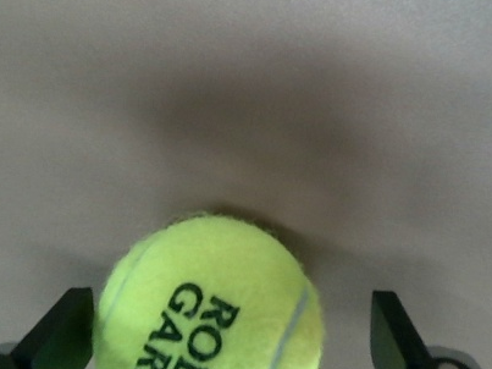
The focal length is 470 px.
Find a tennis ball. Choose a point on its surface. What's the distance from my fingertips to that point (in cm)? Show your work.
Where the fingertips would meet: at (236, 302), depth ≈ 16.4 cm
Tennis ball: at (209, 330), depth ≈ 12.2 cm
Ahead = object depth - fingertip depth = 12.2 - 16.4 = -4.2 cm
Right of the fingertips ≈ -0.4 cm
Down from the fingertips ≈ -0.8 cm
Distance = √(ahead² + right² + down²) = √((-4.2)² + (-0.4)² + (-0.8)²) = 4.3 cm
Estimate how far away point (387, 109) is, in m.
0.150
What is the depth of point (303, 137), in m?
0.156
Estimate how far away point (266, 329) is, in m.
0.124
